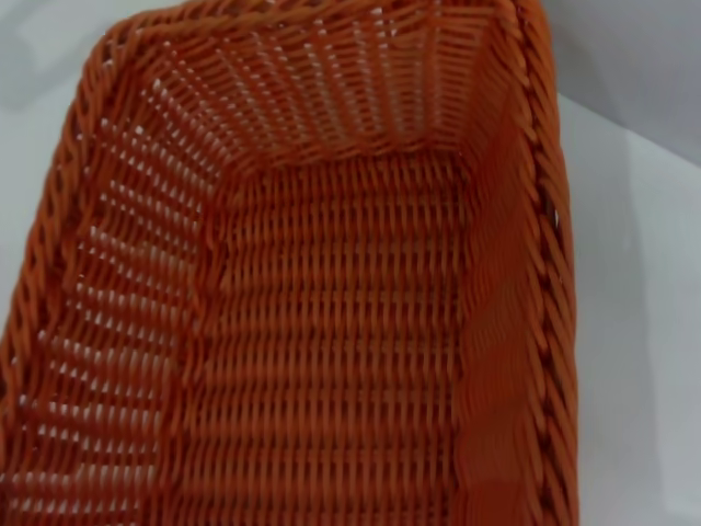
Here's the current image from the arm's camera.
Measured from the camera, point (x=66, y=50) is 44.6 cm away.
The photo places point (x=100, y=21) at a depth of 44.8 cm.
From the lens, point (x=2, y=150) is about 42.6 cm away.
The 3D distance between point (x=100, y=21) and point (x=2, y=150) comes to 10.7 cm.
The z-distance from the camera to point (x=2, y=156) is 42.5 cm.
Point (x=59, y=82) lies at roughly 43.6 cm from the camera.
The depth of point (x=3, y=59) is 46.0 cm.
